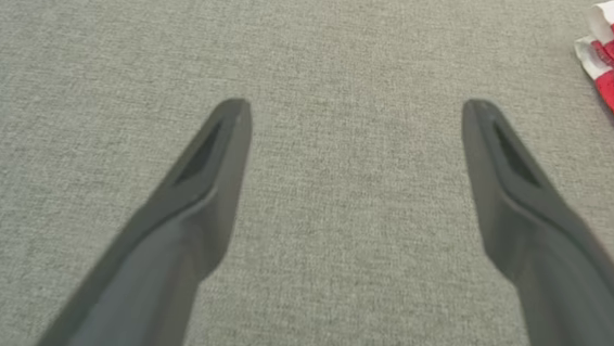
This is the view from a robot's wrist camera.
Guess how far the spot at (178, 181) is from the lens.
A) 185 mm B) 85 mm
B
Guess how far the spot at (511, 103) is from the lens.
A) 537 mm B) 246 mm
B
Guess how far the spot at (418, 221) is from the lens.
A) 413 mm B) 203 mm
B
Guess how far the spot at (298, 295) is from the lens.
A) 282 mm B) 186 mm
B
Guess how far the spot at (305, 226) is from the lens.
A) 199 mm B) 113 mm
A
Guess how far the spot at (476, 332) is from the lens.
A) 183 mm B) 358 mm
A
